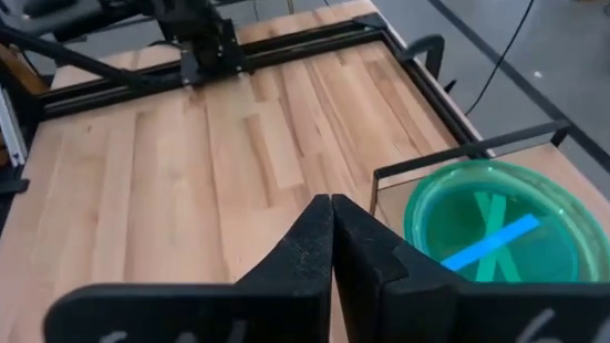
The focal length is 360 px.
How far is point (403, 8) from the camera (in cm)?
245.2
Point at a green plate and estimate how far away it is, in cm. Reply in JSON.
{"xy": [495, 221], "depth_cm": 31.9}
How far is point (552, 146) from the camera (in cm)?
37.0
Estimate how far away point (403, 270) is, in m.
0.061
